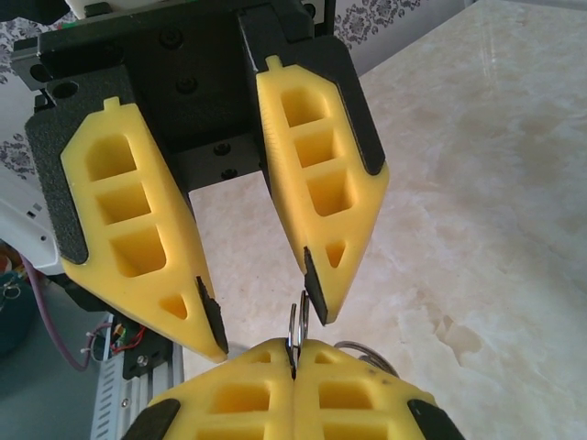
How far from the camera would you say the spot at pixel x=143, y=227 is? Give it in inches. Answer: 3.2 inches
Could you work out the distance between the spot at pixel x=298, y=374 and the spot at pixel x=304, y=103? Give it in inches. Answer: 2.7 inches
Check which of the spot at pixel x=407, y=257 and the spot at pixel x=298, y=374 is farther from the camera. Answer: the spot at pixel x=407, y=257
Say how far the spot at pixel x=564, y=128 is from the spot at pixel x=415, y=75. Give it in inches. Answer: 10.6 inches
